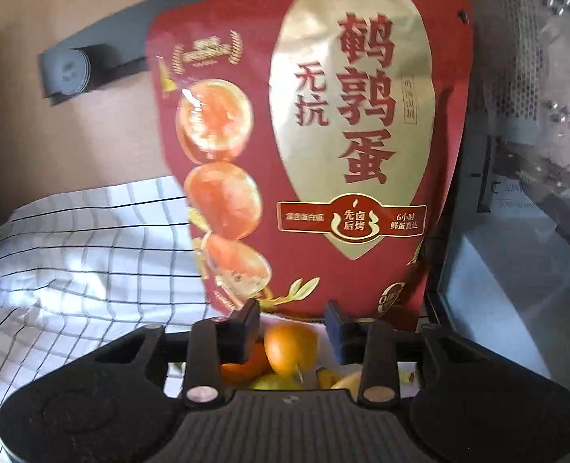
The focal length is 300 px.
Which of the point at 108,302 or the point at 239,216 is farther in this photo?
the point at 108,302

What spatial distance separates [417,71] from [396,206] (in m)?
0.10

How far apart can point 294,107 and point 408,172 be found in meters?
0.09

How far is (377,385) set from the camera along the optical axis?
58 millimetres

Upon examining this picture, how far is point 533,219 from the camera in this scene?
0.24 metres

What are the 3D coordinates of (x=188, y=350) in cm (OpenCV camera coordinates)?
(-2.6, 3.1, 7.2)

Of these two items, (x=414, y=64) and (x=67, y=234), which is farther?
(x=67, y=234)

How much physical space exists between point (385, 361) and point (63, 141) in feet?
1.56

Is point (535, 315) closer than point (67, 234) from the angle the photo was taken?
Yes

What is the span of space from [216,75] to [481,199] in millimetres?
276

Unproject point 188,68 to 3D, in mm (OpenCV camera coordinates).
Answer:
(-81, -136, 216)

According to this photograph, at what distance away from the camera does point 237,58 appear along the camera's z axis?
0.656 feet

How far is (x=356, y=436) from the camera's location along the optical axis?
0.146ft

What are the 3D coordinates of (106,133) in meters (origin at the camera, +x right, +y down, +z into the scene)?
(-0.238, -0.131, 0.335)

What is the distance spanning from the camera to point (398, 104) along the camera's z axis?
18.5cm

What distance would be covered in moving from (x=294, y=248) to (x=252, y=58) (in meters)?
0.15

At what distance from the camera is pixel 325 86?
189mm

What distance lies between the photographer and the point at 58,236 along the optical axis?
386mm

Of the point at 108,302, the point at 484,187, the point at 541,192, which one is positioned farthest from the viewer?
the point at 108,302

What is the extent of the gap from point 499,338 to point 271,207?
21.1 centimetres

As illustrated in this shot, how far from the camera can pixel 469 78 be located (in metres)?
0.17

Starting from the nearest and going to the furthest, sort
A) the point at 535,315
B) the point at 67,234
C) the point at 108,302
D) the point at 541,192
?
the point at 535,315
the point at 541,192
the point at 108,302
the point at 67,234

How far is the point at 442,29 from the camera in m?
0.16
